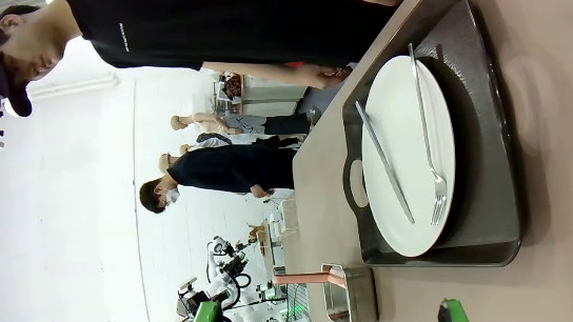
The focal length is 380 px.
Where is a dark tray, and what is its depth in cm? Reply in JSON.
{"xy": [480, 235], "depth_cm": 37.6}
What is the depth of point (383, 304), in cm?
65.3
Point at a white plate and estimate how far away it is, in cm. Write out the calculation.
Location: (392, 107)
Endpoints: (408, 57), (408, 256)
Size in the image = 256 − 57 = 199 px
Physical size ≈ 25.4 cm
Depth = focal length × physical size / size in the image = 380 × 25.4 / 199 = 48.5 cm
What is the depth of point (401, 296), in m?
0.578
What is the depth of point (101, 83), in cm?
391.3
